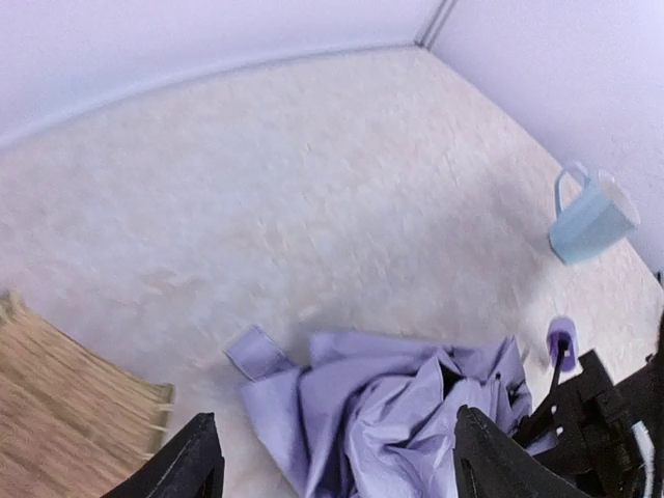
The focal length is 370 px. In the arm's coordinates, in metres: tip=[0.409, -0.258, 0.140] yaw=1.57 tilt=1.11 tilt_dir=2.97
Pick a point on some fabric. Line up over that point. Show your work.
Fabric: at (356, 424)
Going straight down, the gripper lands at: (272, 454)
Gap right in the picture ≈ 0.037 m
Gap up in the picture ≈ 0.014 m
Picture right, in the arm's axes = (cos(yaw), sin(yaw)) = (cos(1.57), sin(1.57)) = (0.001, 1.000)
Picture up, in the arm's axes = (-sin(yaw), cos(yaw)) = (-1.000, 0.001)
Move = gap right × picture right + gap up × picture up = 0.037 × (0.001, 1.000) + 0.014 × (-1.000, 0.001) = (-0.014, 0.037) m
Target = tip + move = (0.409, -0.258) + (-0.014, 0.037) = (0.395, -0.221) m
Distance to move = √((-0.014)² + 0.037²) = 0.040 m
Lined up before moving (within 0.02 m)? 0.040 ≥ 0.02, so no
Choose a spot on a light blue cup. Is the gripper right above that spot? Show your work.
Light blue cup: at (603, 215)
Going straight down, the gripper lands at: (272, 454)
Gap right in the picture ≈ 0.337 m
Gap up in the picture ≈ 0.210 m
Picture right, in the arm's axes = (cos(yaw), sin(yaw)) = (cos(1.57), sin(1.57)) = (0.001, 1.000)
Picture up, in the arm's axes = (-sin(yaw), cos(yaw)) = (-1.000, 0.001)
Move = gap right × picture right + gap up × picture up = 0.337 × (0.001, 1.000) + 0.210 × (-1.000, 0.001) = (-0.210, 0.337) m
Target = tip + move = (0.409, -0.258) + (-0.210, 0.337) = (0.199, 0.079) m
Distance to move = √((-0.210)² + 0.337²) = 0.397 m
Lined up (within 0.02 m)? 0.397 ≥ 0.02, so no
